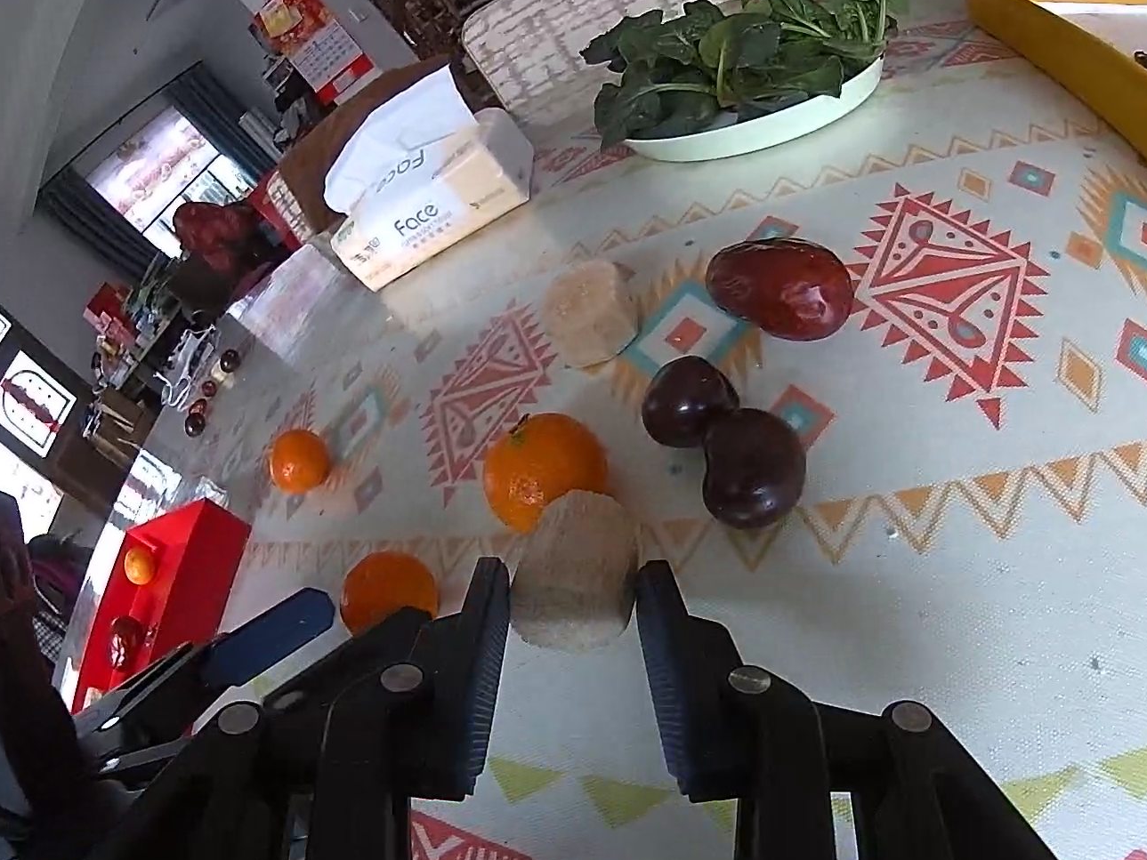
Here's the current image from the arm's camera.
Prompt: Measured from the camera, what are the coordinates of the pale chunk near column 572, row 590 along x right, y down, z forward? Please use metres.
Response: (0.001, 0.033, 0.112)

